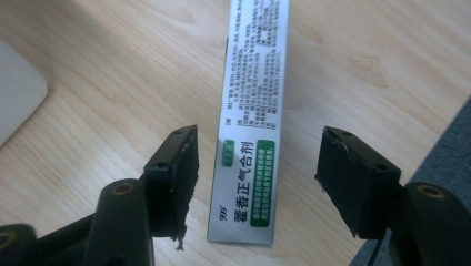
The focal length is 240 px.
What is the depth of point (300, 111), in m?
0.200
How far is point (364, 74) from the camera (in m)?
0.205
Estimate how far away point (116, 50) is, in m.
0.201
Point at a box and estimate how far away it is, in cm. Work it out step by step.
Location: (248, 151)
Edges: (220, 119), (280, 123)
Span in pixels = sqrt((280 - 220)**2 + (123 - 119)**2) = 60 px
Real span ~ 2.6 cm
Distance = focal length * real span / span in pixels = 240 * 2.6 / 60 = 10.4 cm
